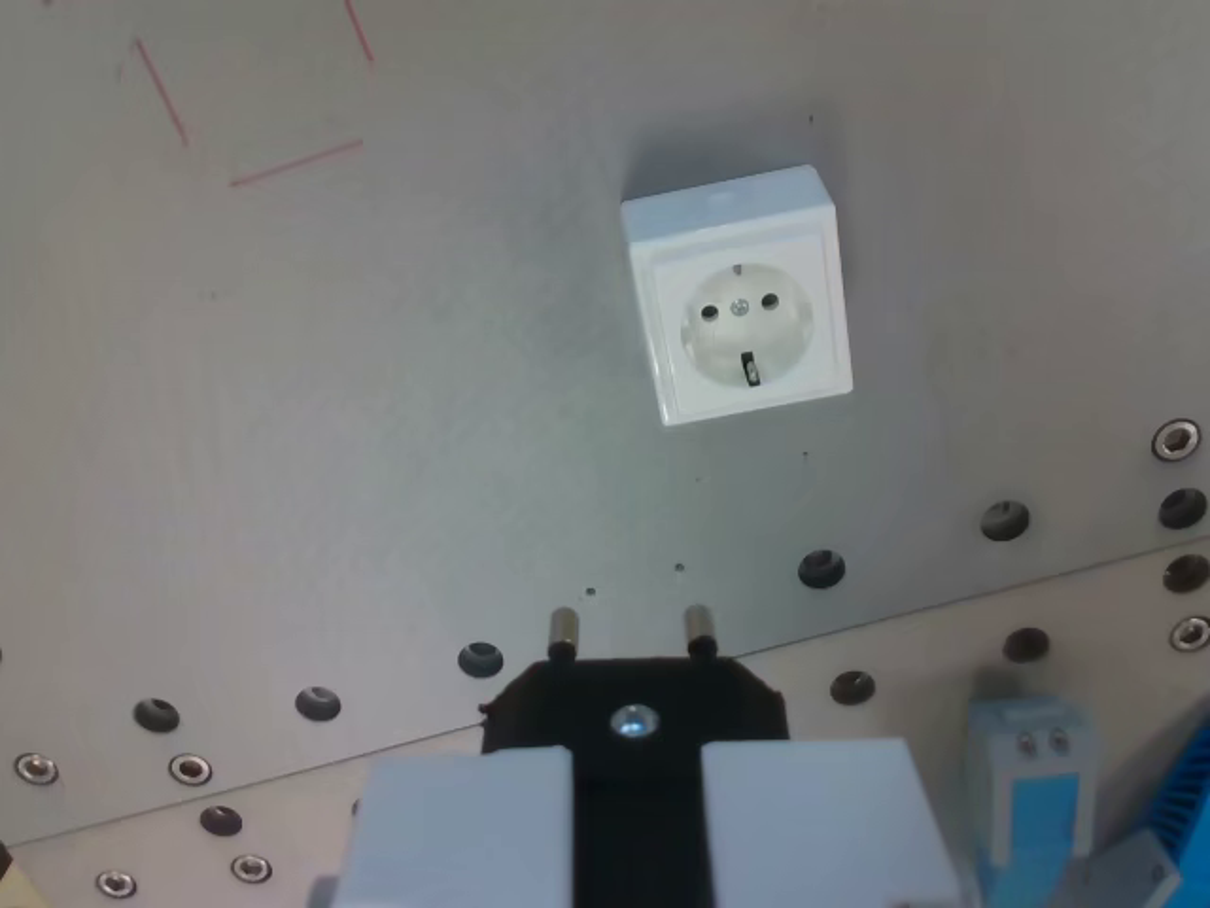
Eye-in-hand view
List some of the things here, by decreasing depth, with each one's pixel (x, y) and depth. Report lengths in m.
- blue plastic part: [1033, 763], 0.443 m
- white power socket: [740, 282], 0.351 m

